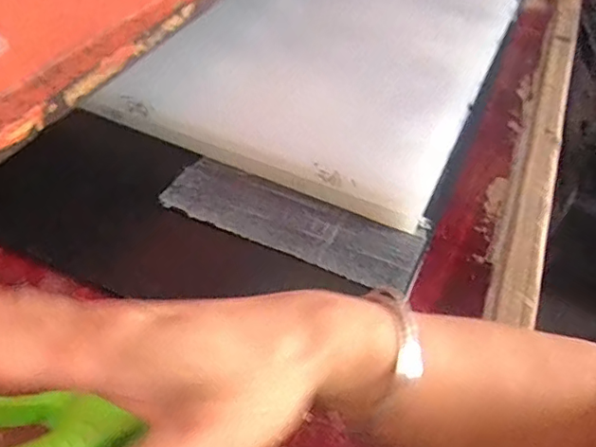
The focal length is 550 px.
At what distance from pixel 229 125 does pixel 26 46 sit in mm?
213

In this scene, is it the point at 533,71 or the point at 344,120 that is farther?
the point at 533,71

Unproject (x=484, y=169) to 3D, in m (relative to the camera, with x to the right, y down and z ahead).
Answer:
(0.206, -0.059, 0.606)

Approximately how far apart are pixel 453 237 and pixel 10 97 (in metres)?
0.39

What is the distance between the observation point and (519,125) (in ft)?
2.25

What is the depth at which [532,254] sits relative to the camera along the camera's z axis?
492 mm

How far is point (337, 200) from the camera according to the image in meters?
0.53

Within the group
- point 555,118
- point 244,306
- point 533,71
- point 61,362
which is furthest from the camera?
point 533,71

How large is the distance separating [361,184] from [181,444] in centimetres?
38.8

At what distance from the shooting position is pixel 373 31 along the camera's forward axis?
682 mm

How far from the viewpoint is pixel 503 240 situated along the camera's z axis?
1.697ft

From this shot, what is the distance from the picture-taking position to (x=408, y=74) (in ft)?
2.08

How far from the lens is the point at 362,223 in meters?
0.52

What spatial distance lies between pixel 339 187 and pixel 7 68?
289mm

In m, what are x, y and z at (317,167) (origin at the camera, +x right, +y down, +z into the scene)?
(0.019, -0.053, 0.516)

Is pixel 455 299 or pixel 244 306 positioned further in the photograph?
pixel 455 299

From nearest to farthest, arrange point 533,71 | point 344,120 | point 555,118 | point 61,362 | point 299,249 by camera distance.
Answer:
1. point 61,362
2. point 299,249
3. point 344,120
4. point 555,118
5. point 533,71

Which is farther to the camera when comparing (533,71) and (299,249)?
(533,71)

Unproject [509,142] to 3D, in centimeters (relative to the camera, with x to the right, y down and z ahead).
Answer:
(25.4, -9.7, 65.7)

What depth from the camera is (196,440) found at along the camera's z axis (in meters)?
0.15

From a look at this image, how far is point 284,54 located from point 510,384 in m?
0.50

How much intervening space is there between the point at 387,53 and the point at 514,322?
0.35 meters

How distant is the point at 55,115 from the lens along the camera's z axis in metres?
0.42
